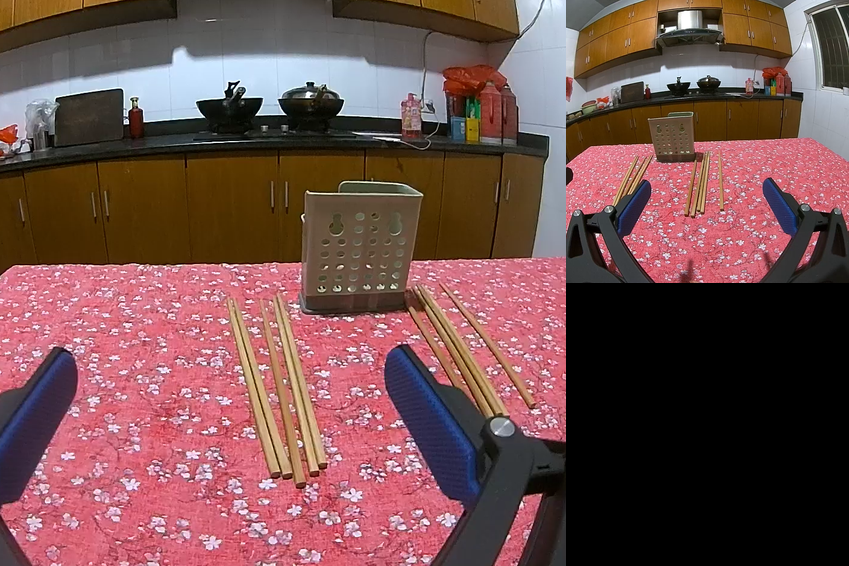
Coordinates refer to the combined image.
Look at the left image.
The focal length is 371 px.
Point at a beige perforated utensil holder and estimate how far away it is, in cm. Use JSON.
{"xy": [359, 250], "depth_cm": 39.1}
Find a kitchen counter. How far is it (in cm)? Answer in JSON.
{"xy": [235, 144], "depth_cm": 144.5}
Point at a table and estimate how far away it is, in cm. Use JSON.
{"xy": [126, 458], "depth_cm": 22.6}
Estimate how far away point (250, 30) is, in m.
1.789
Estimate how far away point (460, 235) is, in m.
1.592
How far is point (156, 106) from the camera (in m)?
1.909
